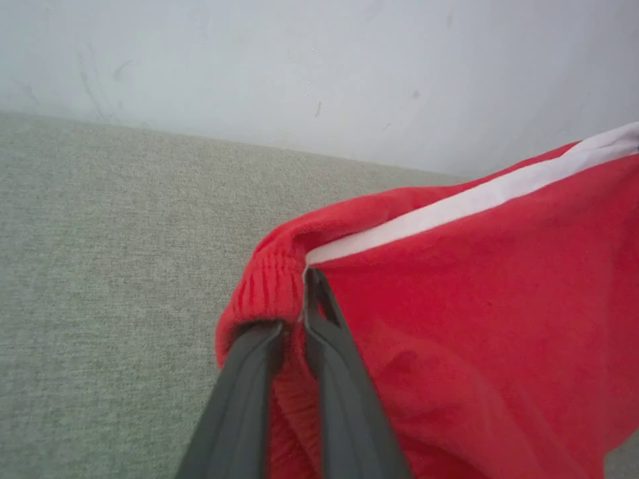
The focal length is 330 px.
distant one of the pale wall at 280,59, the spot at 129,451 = pale wall at 280,59
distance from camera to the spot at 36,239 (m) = 0.159
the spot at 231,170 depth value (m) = 0.243
